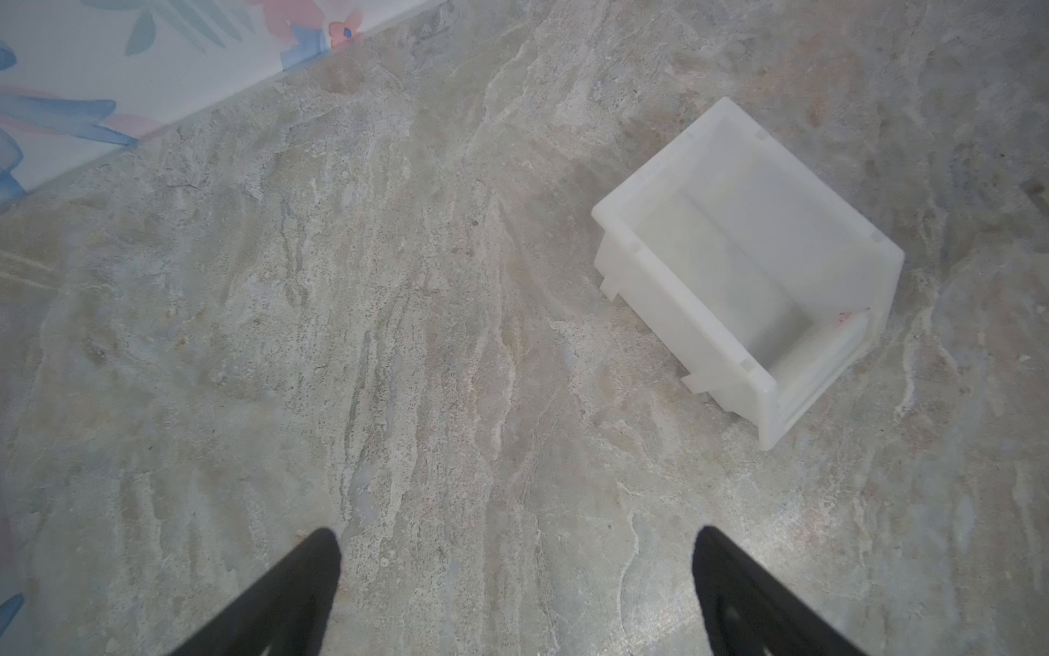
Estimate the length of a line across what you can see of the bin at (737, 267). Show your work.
True span ≈ 18.4 cm
Edge pixels: (643, 165), (845, 369)
Apparent span = √((845 - 643)² + (369 - 165)²) = 287 px
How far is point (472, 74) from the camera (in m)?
0.342
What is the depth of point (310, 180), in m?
0.326
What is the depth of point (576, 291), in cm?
29.2
